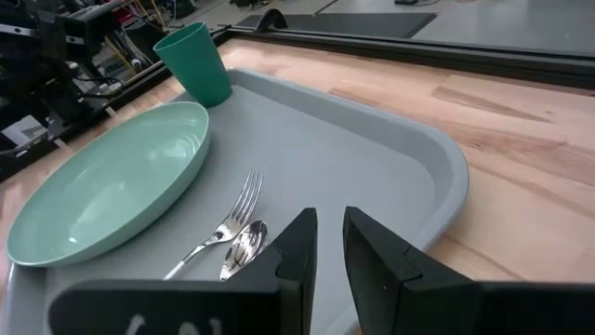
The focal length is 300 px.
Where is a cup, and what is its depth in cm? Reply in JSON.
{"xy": [184, 49], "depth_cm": 39.0}
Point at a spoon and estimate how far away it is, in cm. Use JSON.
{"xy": [248, 245], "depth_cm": 23.8}
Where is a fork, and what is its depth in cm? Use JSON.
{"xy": [234, 222], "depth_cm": 26.8}
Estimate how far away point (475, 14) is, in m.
2.384
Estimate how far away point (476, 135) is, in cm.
24.9
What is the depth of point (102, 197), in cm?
37.3
